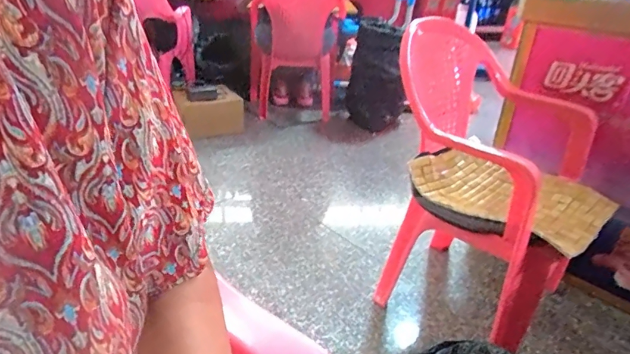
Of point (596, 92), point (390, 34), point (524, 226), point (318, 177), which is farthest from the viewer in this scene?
point (390, 34)

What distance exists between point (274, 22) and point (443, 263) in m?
1.49

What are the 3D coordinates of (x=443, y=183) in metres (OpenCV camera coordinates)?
(0.297, 0.016, 1.027)

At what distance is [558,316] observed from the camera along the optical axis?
3.829ft

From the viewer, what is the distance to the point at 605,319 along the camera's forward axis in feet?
3.79

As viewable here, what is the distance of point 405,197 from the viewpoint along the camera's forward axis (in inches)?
69.45

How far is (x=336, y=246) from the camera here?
4.474ft

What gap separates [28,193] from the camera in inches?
6.38

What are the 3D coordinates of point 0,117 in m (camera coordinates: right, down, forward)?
(-0.112, -0.021, 0.154)

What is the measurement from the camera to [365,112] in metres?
2.53

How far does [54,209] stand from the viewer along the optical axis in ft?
0.55

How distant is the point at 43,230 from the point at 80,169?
0.116 ft

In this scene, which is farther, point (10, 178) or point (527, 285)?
point (527, 285)

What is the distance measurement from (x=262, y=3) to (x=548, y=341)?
6.268 ft

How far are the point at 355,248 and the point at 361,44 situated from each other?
1.67m

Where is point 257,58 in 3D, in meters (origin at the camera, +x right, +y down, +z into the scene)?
(-0.310, -0.636, 2.365)

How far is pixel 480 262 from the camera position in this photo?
129.9 centimetres

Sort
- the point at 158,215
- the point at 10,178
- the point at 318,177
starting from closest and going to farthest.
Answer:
the point at 10,178 → the point at 158,215 → the point at 318,177

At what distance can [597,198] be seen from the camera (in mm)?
993

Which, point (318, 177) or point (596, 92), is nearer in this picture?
point (596, 92)

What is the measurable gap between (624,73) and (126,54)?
119.2 centimetres

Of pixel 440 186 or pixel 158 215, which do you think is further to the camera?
pixel 440 186

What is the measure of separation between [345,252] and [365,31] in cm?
175.1
